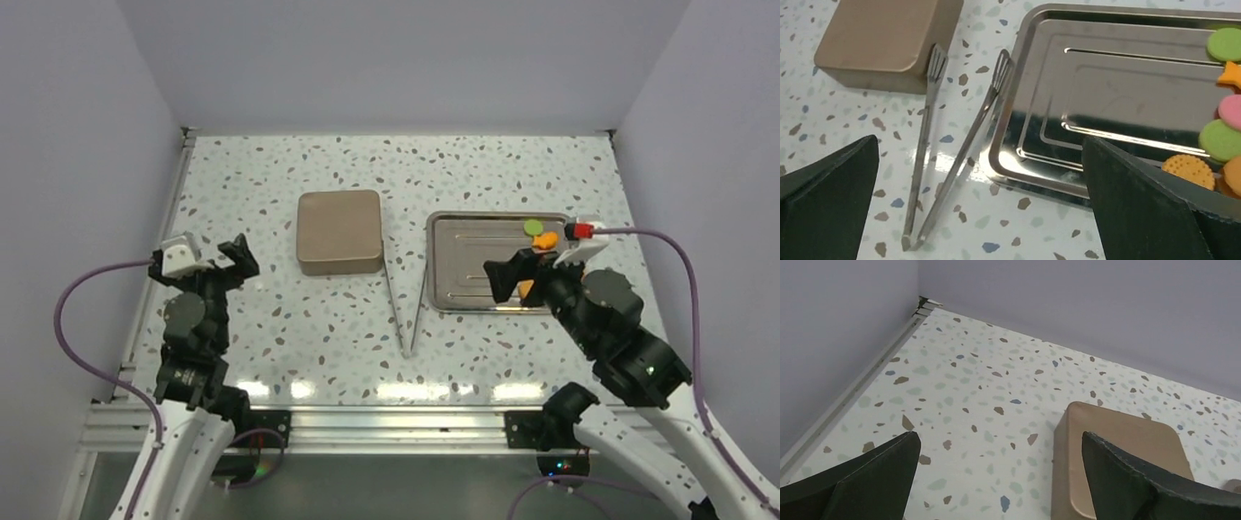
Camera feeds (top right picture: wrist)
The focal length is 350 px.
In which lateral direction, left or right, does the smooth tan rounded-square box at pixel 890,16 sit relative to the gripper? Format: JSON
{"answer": "left"}

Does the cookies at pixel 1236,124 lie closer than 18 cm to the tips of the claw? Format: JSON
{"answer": false}

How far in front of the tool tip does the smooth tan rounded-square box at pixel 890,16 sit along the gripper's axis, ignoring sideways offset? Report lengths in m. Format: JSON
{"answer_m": 0.335}

